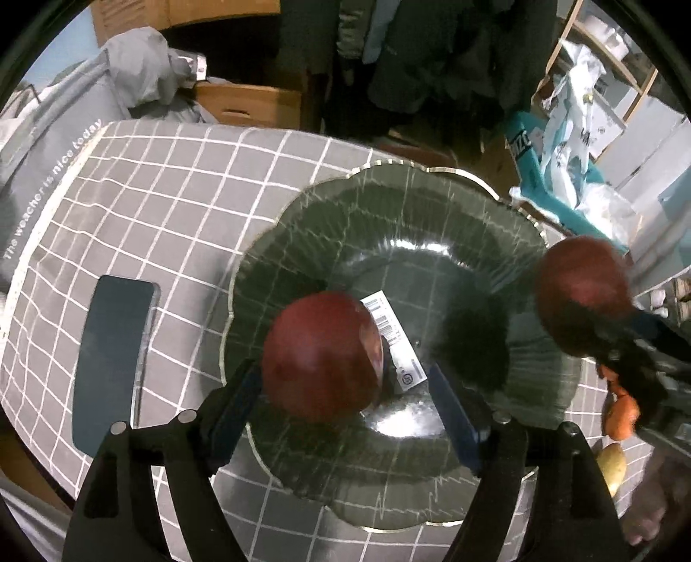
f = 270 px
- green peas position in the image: not in view
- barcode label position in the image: (393, 337)
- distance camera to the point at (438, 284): 0.20 m
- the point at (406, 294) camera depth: 0.20 m
